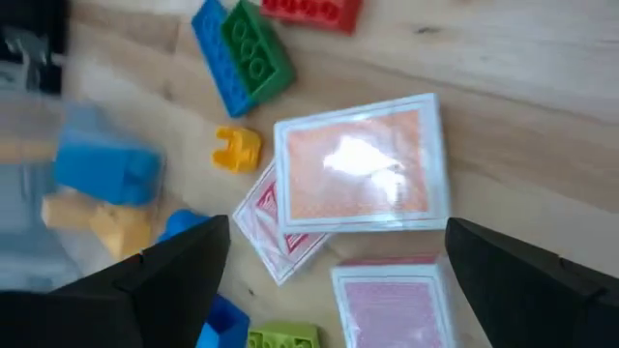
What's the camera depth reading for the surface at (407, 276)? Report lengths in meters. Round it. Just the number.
0.17
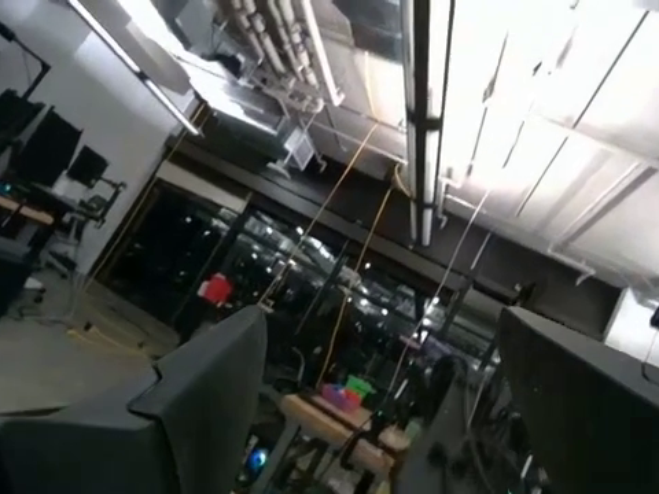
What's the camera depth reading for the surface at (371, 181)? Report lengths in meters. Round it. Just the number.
5.34
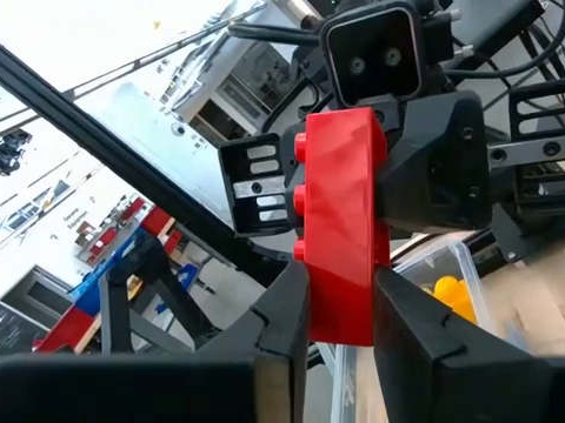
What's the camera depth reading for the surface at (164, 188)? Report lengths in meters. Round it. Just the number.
0.56
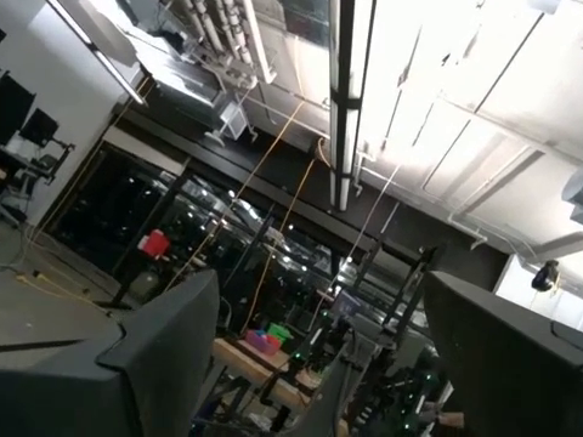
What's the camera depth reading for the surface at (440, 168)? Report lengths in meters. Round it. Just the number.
3.96
